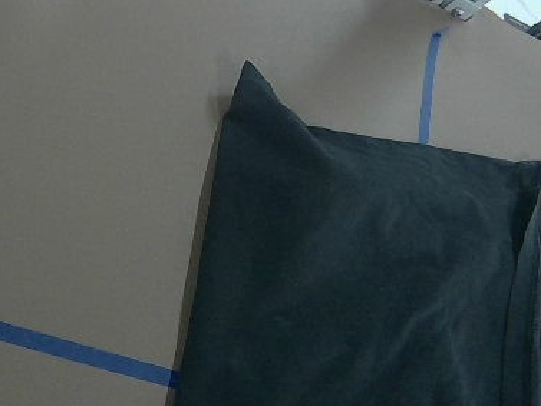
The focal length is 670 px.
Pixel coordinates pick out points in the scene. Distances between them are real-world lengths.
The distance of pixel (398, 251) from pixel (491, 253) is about nine centimetres.
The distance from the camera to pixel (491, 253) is fifty-five centimetres.
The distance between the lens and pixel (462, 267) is fifty-three centimetres.
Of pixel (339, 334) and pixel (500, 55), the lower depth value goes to pixel (339, 334).
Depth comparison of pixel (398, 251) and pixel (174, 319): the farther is pixel (398, 251).
